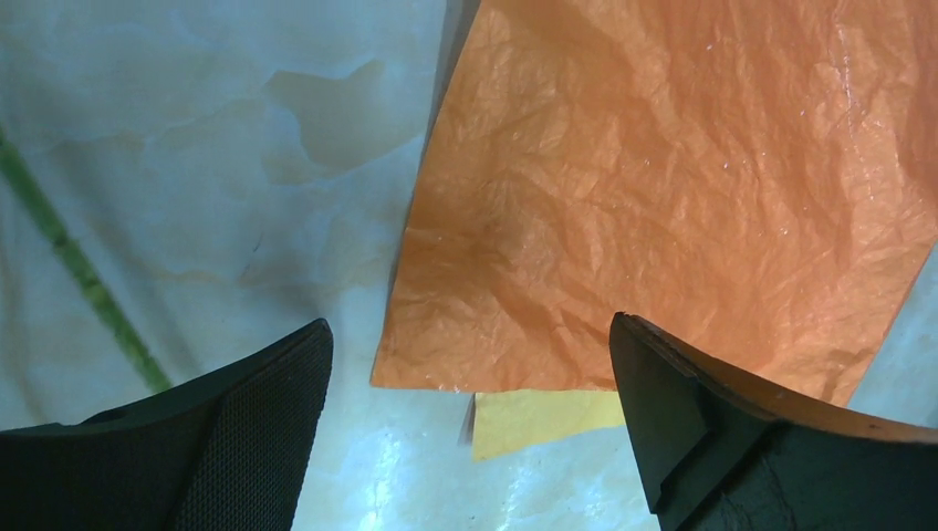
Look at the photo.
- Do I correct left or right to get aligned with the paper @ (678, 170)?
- right
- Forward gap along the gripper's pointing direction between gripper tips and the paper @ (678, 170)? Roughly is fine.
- 72 mm
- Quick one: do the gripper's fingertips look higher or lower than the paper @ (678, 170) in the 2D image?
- lower
